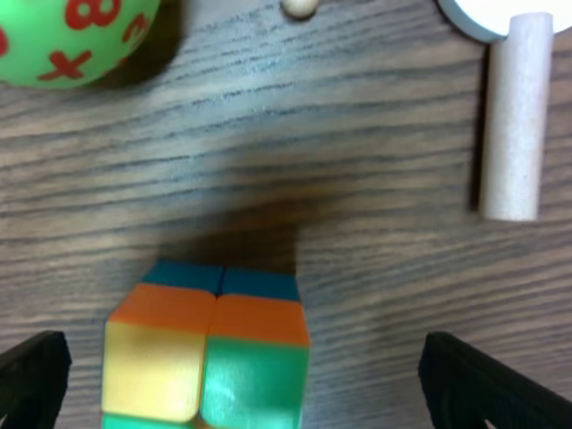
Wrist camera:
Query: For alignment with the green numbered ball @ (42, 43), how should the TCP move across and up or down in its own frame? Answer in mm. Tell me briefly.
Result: The gripper should go 41 millimeters left and 70 millimeters up.
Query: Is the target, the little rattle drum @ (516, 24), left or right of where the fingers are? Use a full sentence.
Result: To reach the little rattle drum @ (516, 24), the hand has to go right.
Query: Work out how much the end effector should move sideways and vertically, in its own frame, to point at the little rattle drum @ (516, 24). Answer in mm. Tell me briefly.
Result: Move the gripper 79 millimeters right and 75 millimeters up.
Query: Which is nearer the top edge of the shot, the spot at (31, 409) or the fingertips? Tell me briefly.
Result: The fingertips are nearer the top of the shot than the spot at (31, 409).
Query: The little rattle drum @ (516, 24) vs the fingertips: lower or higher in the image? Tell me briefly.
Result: The little rattle drum @ (516, 24) is higher in the image.
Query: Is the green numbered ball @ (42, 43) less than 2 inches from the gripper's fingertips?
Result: No.
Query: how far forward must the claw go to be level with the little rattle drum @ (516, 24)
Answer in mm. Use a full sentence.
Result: The forward offset of the little rattle drum @ (516, 24) from the gripper's fingertips along the gripper's axis is 51 millimeters.
